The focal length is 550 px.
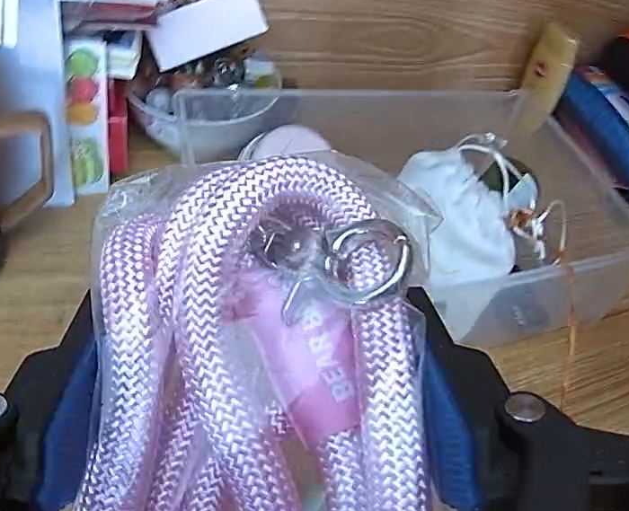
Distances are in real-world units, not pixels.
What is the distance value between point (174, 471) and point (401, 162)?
32.7cm

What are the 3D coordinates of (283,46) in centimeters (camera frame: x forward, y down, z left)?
(41.2, -16.4, 2.3)

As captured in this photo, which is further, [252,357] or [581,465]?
[252,357]

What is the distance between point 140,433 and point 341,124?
285 millimetres

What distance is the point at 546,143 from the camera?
36.4 centimetres

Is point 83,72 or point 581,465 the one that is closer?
point 581,465

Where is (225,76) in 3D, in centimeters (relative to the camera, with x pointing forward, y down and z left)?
(33.9, -11.4, 5.7)

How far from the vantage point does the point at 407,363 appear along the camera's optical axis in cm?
10.3

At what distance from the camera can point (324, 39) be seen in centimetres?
41.7

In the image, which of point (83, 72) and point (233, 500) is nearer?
point (233, 500)

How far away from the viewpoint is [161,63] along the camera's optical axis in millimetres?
314

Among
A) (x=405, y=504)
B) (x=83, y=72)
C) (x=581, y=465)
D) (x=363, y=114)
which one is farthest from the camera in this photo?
(x=363, y=114)

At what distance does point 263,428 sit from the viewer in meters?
0.100

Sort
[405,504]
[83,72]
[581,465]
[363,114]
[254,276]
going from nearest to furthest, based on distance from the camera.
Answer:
[581,465], [405,504], [254,276], [83,72], [363,114]

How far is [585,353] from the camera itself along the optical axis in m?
0.326

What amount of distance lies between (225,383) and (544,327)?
0.893 ft

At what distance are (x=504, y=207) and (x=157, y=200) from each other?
0.757 ft

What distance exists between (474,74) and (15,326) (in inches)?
17.20

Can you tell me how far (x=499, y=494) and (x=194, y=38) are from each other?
308mm

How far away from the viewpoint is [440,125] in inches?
14.76

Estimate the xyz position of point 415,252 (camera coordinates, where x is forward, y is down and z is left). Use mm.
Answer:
(119, 0, -22)

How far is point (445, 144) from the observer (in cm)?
39.1

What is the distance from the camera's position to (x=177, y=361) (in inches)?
4.09
